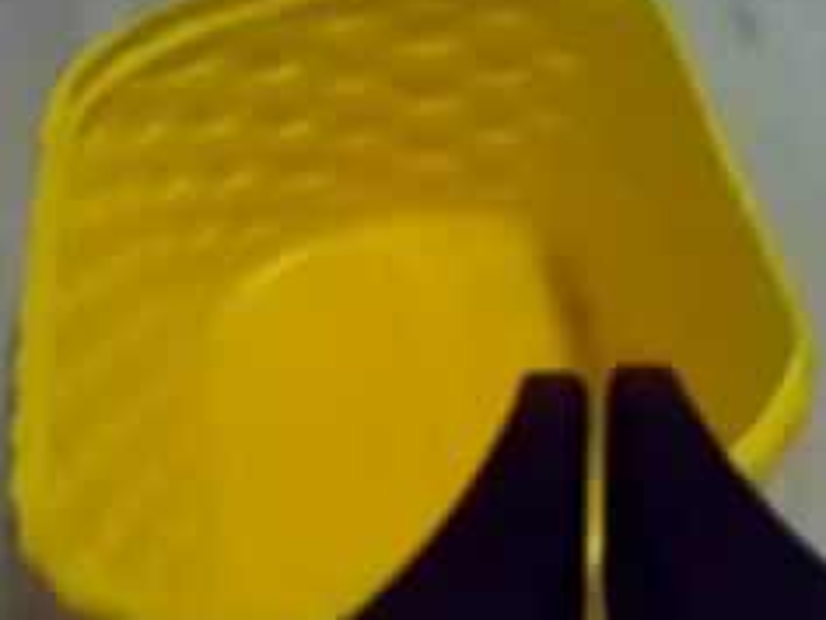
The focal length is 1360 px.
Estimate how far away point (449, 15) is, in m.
0.451
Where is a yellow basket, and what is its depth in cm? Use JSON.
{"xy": [393, 194], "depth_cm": 49.1}
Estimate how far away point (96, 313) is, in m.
0.383
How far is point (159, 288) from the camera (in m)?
0.435
